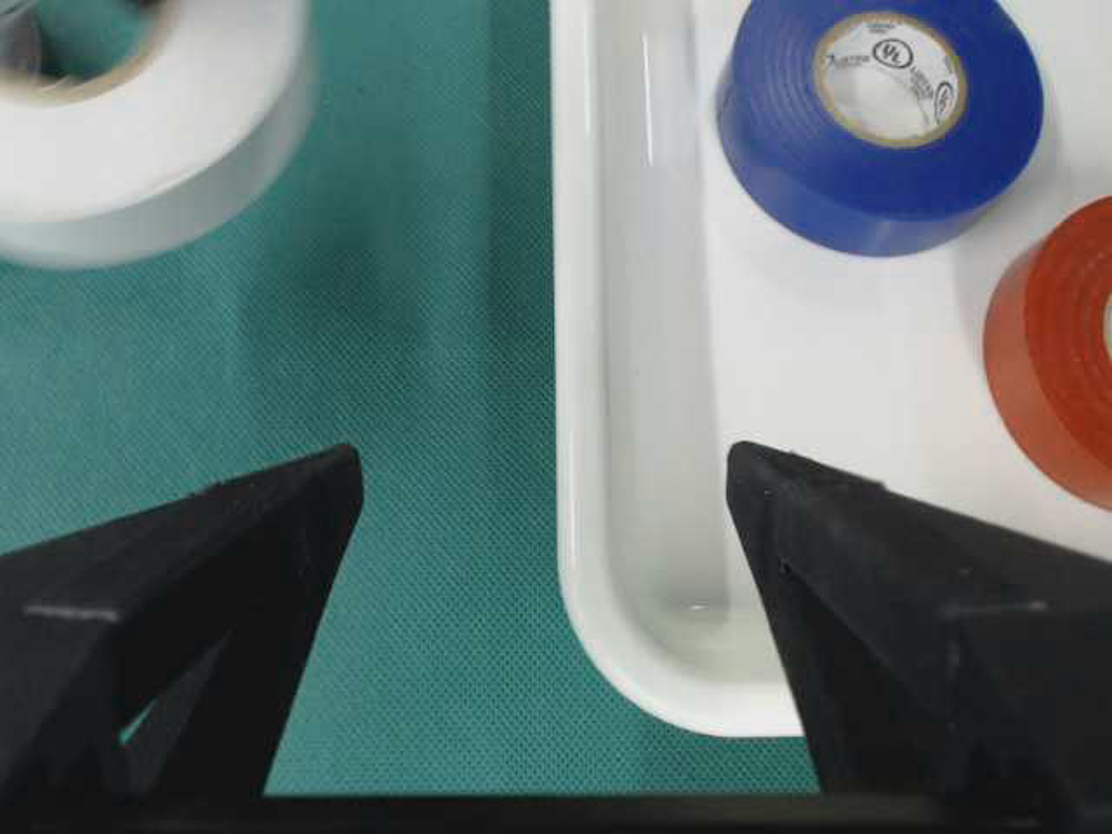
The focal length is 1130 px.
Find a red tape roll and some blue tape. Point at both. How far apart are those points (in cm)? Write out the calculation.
Red tape roll: at (1048, 360), depth ≈ 24.5 cm
Blue tape: at (855, 195), depth ≈ 25.3 cm
Offset across the image ≈ 5.5 cm
Depth offset = 25.3 − 24.5 = 0.8 cm
Total distance = √(offset across the image² + depth offset²) = √(5.5² + 0.8²) = 5.6 cm
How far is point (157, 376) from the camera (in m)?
0.249
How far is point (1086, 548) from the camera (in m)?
0.255
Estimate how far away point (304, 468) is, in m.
0.137
